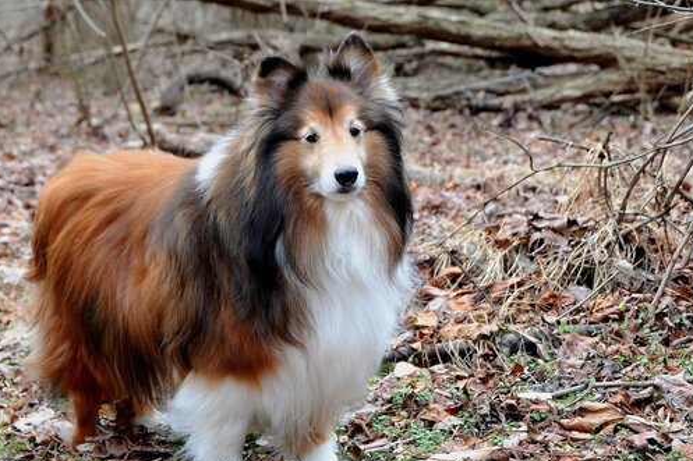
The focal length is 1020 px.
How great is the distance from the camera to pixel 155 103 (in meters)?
14.2

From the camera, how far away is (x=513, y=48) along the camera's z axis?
42.1 ft

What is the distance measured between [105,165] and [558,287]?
2.75m

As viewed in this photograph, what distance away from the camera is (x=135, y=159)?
511 centimetres

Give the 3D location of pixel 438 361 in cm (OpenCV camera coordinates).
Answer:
(51, 72, 565)

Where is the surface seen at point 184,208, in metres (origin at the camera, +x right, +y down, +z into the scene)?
(-0.70, -0.10, 4.40)

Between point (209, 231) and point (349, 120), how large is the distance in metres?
0.75

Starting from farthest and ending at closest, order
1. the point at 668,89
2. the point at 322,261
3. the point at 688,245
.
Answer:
the point at 668,89 > the point at 688,245 > the point at 322,261

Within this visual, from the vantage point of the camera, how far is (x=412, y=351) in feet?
18.8

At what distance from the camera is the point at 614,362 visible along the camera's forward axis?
17.1 ft

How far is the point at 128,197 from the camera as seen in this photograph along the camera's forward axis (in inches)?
190

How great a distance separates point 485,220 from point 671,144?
211 cm

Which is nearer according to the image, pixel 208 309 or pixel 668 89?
pixel 208 309

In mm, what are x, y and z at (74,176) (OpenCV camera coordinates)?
(-1359, -272, 5077)

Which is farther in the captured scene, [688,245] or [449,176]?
[449,176]

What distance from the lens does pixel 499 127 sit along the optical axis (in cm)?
1234

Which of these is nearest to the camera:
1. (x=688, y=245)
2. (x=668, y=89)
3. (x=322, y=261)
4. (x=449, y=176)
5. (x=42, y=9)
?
(x=322, y=261)

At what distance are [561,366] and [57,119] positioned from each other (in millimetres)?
10711

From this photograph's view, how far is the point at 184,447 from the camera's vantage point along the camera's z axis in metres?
4.62

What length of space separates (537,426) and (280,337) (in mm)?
1362

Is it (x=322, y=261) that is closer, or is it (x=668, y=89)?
(x=322, y=261)

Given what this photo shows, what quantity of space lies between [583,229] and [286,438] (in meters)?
2.70

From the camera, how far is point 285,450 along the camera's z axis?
4.72 meters
